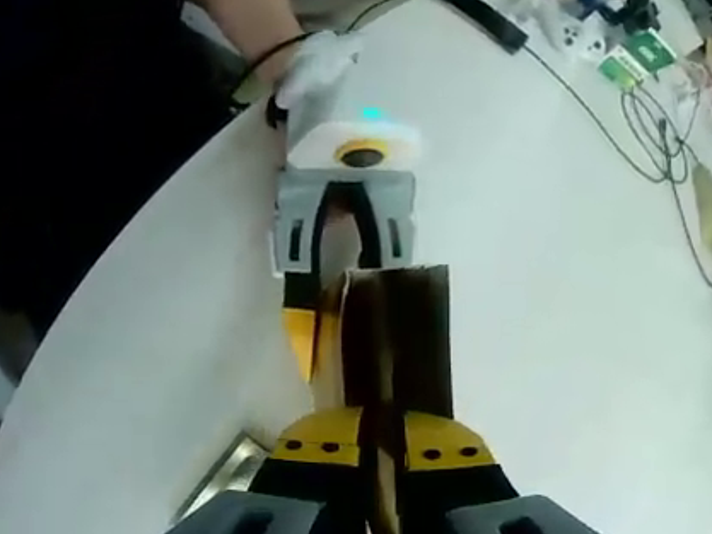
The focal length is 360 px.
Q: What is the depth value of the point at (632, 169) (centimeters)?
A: 43.0 centimeters
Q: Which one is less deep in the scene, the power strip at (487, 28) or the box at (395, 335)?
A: The box
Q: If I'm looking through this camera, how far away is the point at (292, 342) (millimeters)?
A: 215 millimeters
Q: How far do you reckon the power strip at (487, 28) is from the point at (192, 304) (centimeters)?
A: 50.2 centimeters
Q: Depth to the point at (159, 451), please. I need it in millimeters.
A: 218 millimeters
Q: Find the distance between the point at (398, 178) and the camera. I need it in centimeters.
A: 23.5 centimeters
